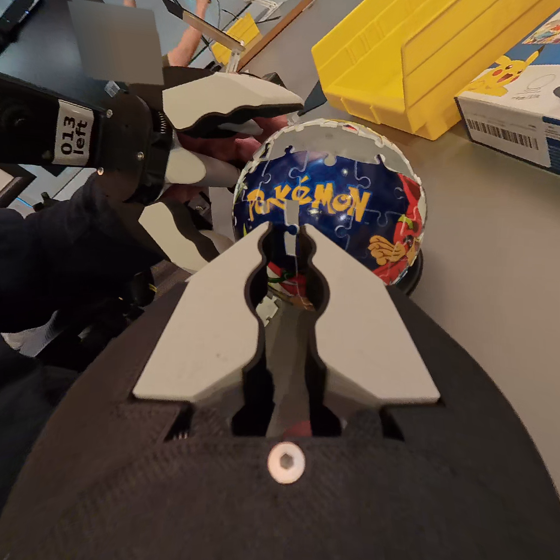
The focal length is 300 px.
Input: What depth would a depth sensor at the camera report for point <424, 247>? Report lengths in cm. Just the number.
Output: 23.1
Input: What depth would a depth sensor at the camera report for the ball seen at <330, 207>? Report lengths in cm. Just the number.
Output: 14.6
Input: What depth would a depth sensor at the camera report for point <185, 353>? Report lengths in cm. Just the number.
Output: 7.4
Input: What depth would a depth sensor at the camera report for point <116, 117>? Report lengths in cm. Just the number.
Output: 20.2
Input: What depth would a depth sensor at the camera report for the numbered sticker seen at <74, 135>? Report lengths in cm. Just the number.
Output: 19.4
